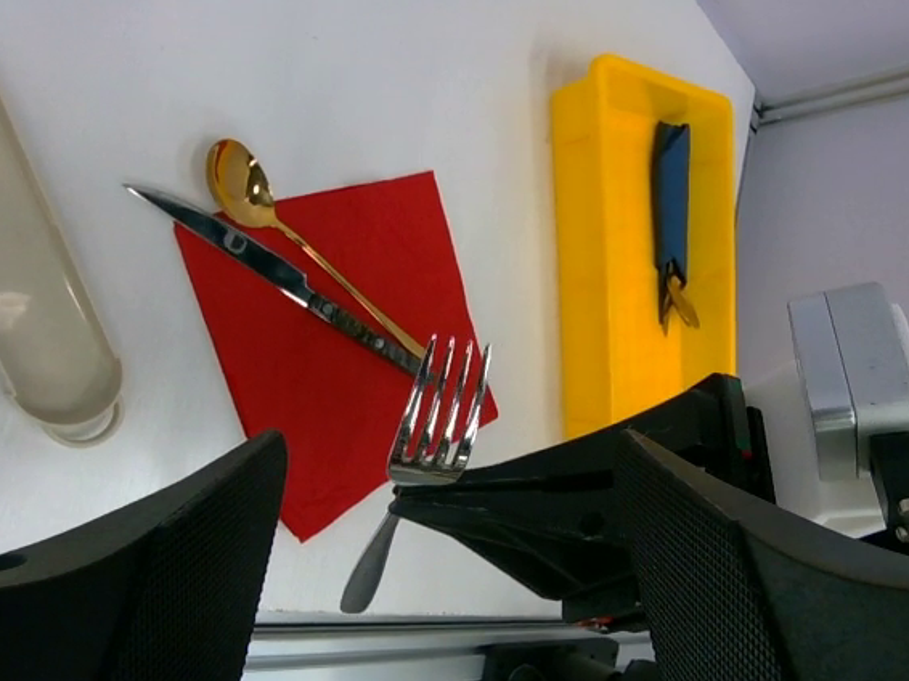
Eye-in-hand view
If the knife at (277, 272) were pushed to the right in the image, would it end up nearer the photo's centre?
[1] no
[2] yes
[2]
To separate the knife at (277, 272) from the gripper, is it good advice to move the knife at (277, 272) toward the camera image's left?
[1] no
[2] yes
[2]
